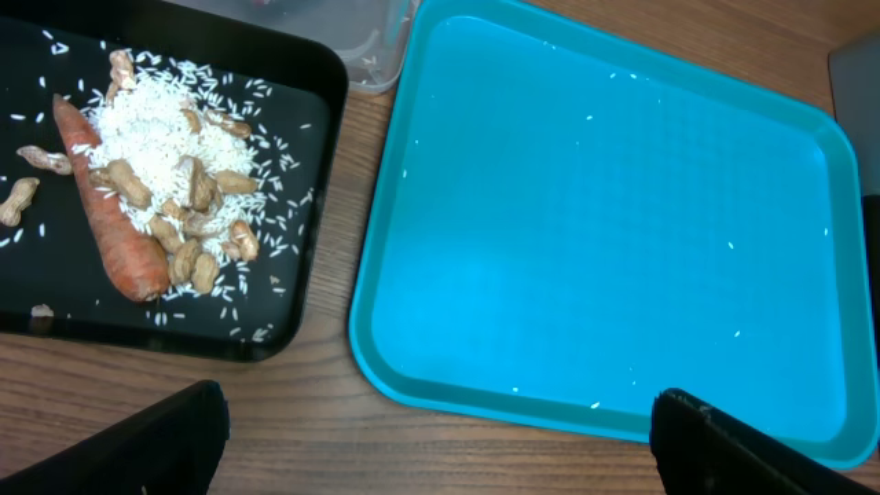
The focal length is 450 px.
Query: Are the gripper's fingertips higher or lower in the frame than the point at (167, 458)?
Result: higher
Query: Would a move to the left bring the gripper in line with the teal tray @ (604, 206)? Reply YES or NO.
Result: NO
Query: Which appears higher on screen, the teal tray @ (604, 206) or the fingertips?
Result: the teal tray @ (604, 206)
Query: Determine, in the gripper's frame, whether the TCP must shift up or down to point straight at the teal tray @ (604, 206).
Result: down
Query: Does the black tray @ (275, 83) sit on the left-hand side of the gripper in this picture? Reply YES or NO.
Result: YES
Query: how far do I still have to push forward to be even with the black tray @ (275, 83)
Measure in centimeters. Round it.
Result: 24 centimetres
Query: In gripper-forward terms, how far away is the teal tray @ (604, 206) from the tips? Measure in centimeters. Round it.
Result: 25 centimetres
